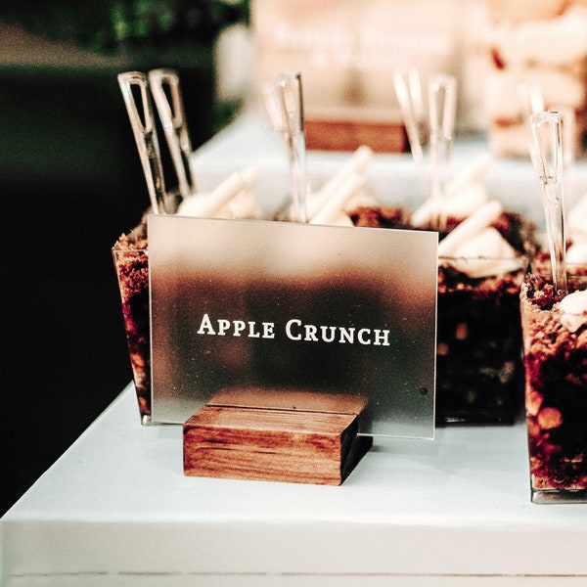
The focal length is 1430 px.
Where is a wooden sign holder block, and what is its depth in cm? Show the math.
Location: (275, 443)
Opposite edges: (183, 443), (371, 443)
Size in the image = 371 - 183 = 188 px
Actual size ≈ 5.6 cm
Distance = focal length · actual size / size in the image = 1430 · 5.6 / 188 = 42.6 cm
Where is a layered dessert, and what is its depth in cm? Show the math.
Location: (473, 305)
Opposite edges: (455, 194), (490, 423)
Size in the image = √((490 - 455)² + (423 - 194)²) = 232 px
Actual size ≈ 7.4 cm
Distance = focal length · actual size / size in the image = 1430 · 7.4 / 232 = 45.6 cm
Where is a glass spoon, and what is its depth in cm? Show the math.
Location: (552, 188)
Opposite edges: (544, 112), (562, 293)
Size in the image = √((562 - 544)² + (293 - 112)²) = 182 px
Actual size ≈ 5.2 cm
Distance = focal length · actual size / size in the image = 1430 · 5.2 / 182 = 40.9 cm
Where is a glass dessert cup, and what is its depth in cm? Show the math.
Location: (135, 319)
Opposite edges: (119, 241), (147, 423)
Size in the image = √((147 - 119)² + (423 - 241)²) = 184 px
Actual size ≈ 5.8 cm
Distance = focal length · actual size / size in the image = 1430 · 5.8 / 184 = 45.1 cm
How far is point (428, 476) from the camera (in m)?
0.431
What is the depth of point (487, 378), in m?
0.459
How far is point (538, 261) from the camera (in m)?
0.458
